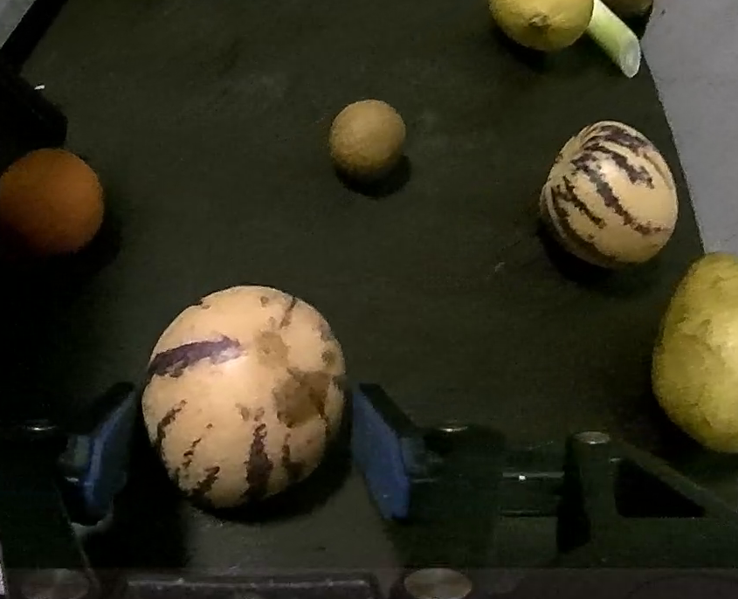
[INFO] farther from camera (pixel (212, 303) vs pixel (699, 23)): pixel (699, 23)
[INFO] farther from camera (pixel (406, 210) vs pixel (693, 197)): pixel (693, 197)
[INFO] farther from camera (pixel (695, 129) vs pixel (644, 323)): pixel (695, 129)
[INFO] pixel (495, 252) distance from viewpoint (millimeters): 240
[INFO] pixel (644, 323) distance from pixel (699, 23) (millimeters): 190
